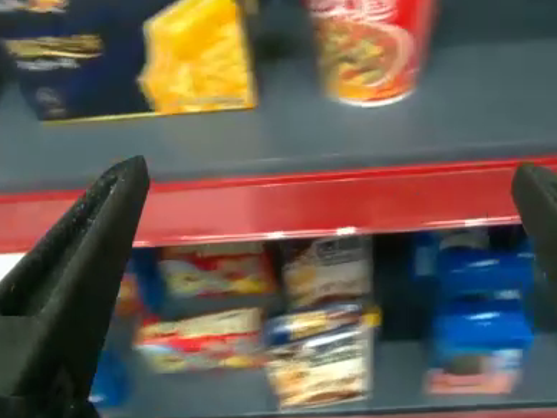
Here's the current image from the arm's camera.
### Could you tell me how far apart the spot at pixel (161, 305) and the spot at pixel (470, 79) really are?
53.2cm

### If you measured from the camera, would the noodle cup at (368, 12) or the spot at pixel (23, 361) be closer?
the spot at pixel (23, 361)

### The dark box at (114, 40) closer than 13cm to the lens? Answer yes or no.
no

### Say the depth of the spot at pixel (257, 142).
30.1cm

### Where along the depth axis is the spot at pixel (437, 308), counting from the camera?
54.0cm

